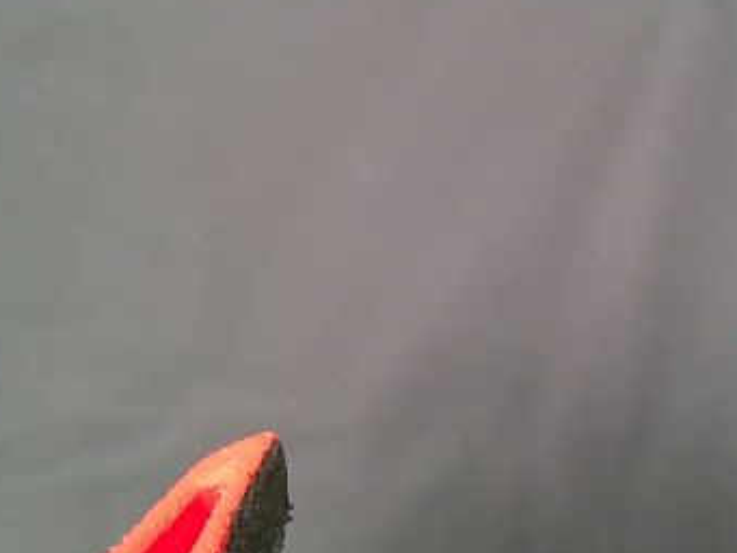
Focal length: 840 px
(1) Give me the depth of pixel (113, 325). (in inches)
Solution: 7.8 in.
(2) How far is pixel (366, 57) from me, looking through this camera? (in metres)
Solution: 0.191 m.
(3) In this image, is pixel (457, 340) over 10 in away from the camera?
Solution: No.
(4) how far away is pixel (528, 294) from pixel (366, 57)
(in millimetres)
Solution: 66 mm.
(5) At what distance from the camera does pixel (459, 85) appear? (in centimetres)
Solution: 19.0 cm.
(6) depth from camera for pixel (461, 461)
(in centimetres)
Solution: 19.4 cm.
